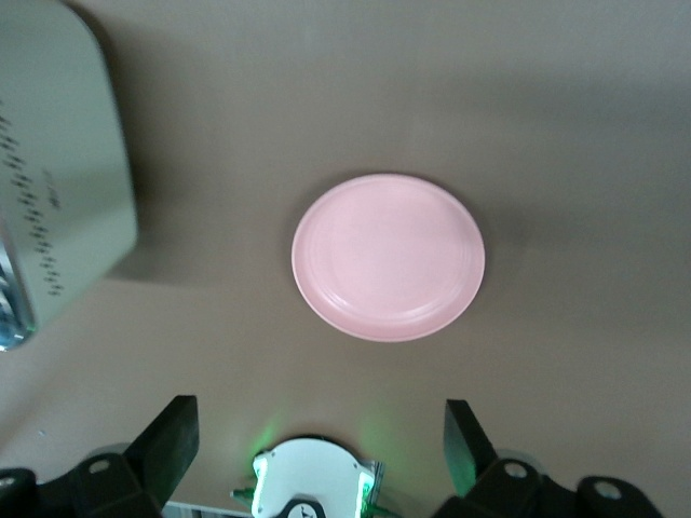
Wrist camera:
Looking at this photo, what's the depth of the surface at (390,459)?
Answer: 24.3 in
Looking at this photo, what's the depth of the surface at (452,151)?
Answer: 15.3 in
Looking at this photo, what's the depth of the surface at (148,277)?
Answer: 19.5 in
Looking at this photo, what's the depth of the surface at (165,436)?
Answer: 4.9 in
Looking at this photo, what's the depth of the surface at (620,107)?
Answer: 14.1 in
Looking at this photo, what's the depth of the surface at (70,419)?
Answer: 25.3 in
